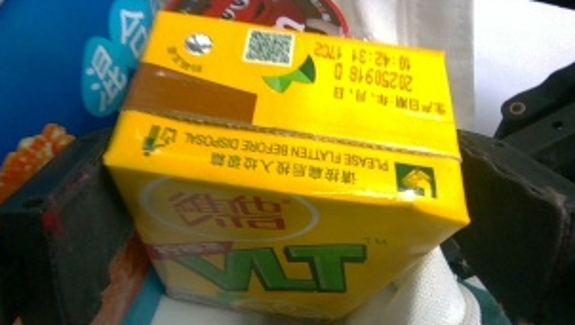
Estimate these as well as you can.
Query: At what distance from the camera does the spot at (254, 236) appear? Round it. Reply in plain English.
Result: The spot at (254, 236) sits about 8 cm away.
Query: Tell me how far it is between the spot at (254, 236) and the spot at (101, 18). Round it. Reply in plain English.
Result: My estimate is 5 cm.
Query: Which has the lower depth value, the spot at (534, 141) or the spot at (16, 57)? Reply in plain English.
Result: It's the spot at (16, 57).
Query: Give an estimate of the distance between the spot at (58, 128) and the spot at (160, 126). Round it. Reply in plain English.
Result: Roughly 2 cm.
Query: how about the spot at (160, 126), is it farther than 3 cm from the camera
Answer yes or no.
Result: Yes
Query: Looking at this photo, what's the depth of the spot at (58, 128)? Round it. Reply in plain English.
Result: 7 cm or so.
